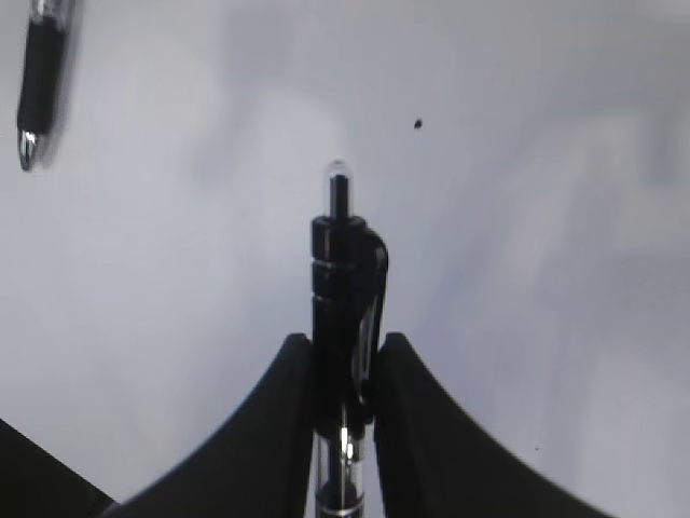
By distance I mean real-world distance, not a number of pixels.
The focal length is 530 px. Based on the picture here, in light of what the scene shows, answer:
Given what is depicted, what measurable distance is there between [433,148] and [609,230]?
0.223 ft

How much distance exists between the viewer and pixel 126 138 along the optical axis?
0.20 meters

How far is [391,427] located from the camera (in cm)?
9.4

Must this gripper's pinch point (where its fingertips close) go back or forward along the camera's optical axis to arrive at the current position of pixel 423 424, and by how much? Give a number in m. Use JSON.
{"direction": "back", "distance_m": 0.041}

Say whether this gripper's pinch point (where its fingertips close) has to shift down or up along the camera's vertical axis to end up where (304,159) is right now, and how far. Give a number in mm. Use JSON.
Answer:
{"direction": "up", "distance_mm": 55}

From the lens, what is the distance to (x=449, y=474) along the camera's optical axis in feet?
0.22

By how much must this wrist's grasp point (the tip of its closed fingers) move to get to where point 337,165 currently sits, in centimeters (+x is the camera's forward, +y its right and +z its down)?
(7.1, -0.2, -5.2)

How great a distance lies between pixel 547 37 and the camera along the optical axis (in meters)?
0.17

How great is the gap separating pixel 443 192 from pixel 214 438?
5.32 inches

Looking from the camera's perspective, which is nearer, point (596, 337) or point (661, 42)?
point (661, 42)

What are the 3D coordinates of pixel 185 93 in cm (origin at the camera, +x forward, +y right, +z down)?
(19.7, -6.0, -5.4)

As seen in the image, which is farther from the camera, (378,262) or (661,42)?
(661,42)

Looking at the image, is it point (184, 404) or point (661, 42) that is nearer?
point (661, 42)

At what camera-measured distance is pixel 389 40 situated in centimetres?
18.1

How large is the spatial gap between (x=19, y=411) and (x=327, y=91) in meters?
0.21

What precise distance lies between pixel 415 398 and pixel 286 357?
0.03 metres

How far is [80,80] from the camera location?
0.20 metres

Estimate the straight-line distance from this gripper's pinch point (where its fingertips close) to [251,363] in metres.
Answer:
0.12

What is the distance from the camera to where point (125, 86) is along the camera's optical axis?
199 millimetres

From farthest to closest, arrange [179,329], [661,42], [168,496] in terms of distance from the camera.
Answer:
[179,329] → [661,42] → [168,496]

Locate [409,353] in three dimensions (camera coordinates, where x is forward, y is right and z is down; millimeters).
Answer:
(105, 12, 23)

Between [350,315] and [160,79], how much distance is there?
0.14 meters

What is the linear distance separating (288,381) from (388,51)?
0.13 m

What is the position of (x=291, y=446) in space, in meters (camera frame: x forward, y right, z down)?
(0.078, -0.008, 0.031)

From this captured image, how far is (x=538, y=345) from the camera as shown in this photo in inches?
8.02

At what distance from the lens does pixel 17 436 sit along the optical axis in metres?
0.26

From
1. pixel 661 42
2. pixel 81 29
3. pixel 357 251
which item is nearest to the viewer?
pixel 357 251
